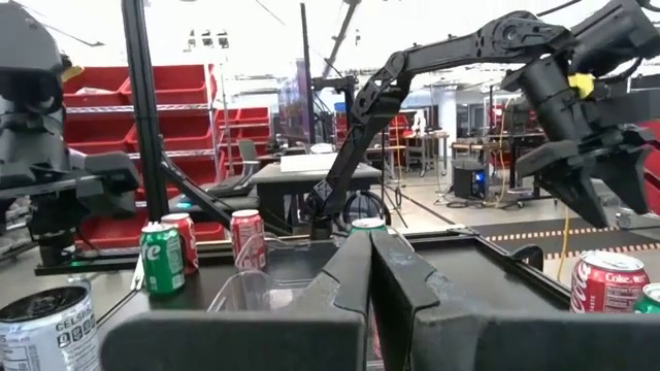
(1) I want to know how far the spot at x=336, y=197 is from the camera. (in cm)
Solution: about 74.3 centimetres
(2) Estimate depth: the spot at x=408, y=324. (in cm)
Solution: about 6.4 centimetres
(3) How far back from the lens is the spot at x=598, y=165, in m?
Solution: about 0.422 metres
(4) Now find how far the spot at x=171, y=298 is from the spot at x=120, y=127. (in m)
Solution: about 2.250 metres
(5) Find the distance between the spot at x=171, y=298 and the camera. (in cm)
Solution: about 60.1 centimetres
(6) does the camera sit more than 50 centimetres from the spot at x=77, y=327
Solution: no
